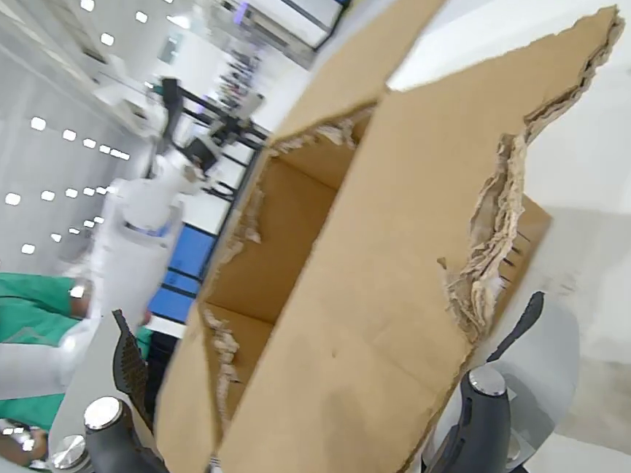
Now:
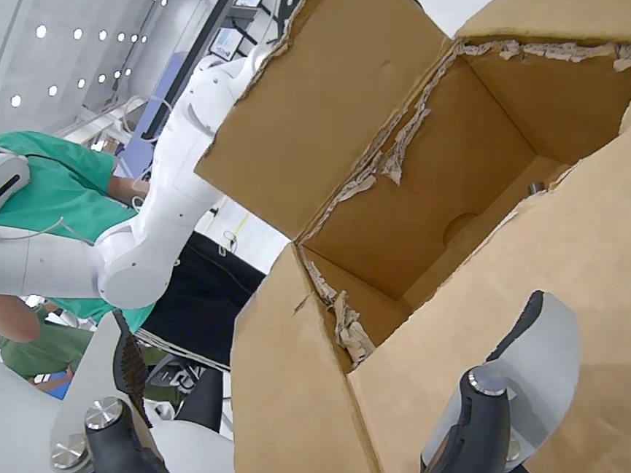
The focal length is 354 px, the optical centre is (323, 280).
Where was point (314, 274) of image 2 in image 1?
[209, 319]
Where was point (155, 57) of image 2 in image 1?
hidden
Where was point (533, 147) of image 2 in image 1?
hidden
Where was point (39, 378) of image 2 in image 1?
out of view
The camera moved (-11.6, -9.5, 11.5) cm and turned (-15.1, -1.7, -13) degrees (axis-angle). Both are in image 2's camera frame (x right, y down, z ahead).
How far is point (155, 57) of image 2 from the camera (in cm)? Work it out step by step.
Match in image 1: hidden, so can't triangulate
Estimated depth ≈ 490.9 cm
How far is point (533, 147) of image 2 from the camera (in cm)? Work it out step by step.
Match in image 1: hidden, so can't triangulate
Estimated depth ≈ 34.1 cm
